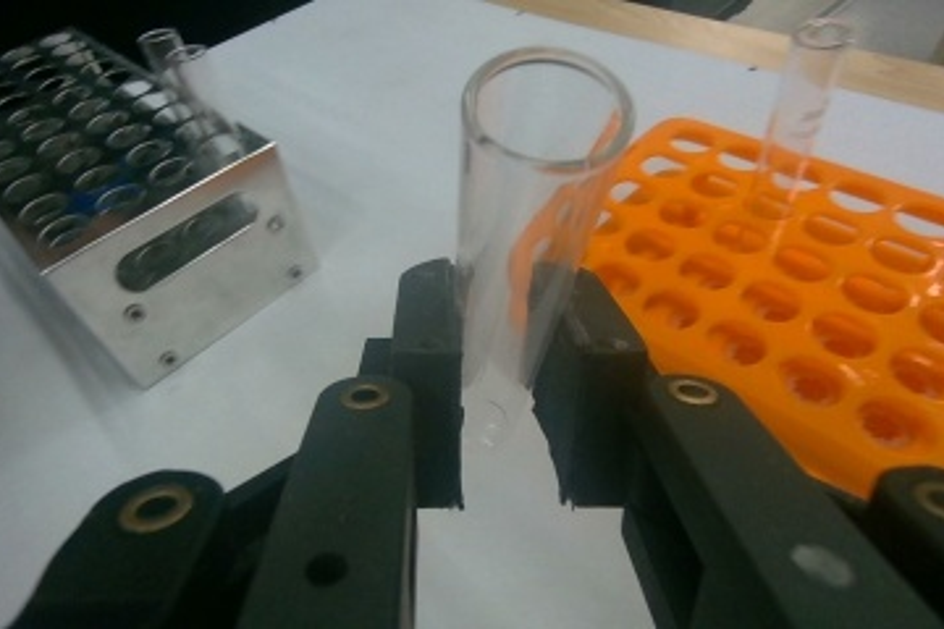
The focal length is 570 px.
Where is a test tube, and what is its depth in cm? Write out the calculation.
Location: (822, 40)
Edge pixels: (775, 110), (822, 125)
Size in the image = √((822 − 775)² + (125 − 110)²) = 49 px
Physical size ≈ 1.5 cm
Depth = focal length × physical size / size in the image = 570 × 1.5 / 49 = 17.4 cm
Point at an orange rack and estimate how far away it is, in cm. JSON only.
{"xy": [835, 307], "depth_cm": 17.9}
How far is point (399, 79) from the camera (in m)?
0.42
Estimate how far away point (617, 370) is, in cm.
7.7
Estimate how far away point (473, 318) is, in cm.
8.3
